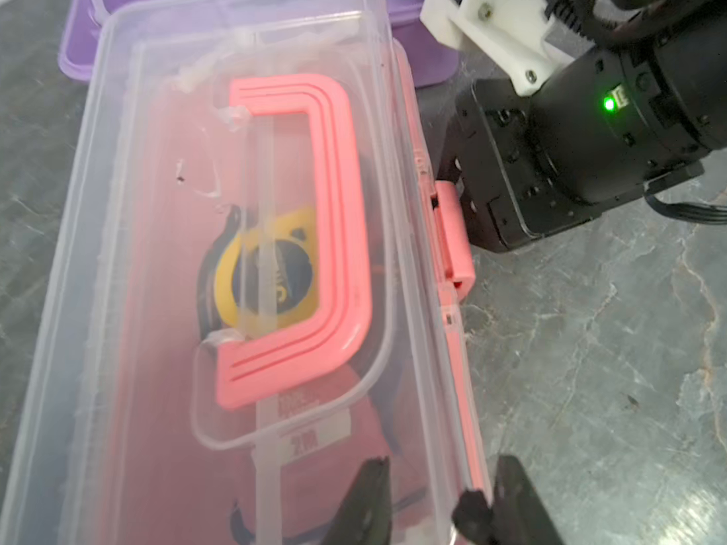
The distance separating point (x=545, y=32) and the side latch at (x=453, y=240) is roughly 9 cm.
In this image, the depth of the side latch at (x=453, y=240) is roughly 18 cm.
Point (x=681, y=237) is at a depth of 26 cm.
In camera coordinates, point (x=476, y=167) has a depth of 17 cm.
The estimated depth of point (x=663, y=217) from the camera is 27 cm.
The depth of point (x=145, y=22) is 23 cm.
